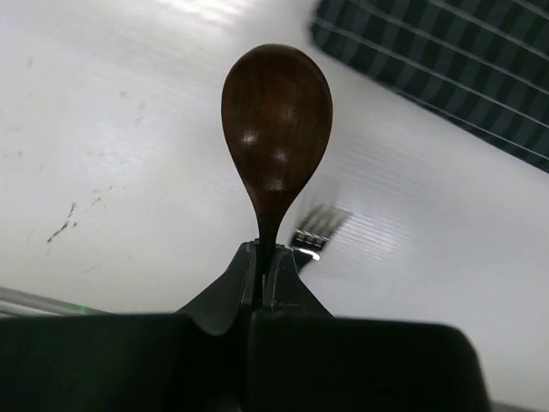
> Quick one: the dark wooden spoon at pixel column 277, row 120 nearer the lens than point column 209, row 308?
no
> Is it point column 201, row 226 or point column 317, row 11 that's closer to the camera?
point column 317, row 11
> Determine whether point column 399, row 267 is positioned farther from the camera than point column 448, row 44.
yes
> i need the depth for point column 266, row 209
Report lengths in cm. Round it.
~13 cm
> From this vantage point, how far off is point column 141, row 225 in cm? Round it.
~25 cm
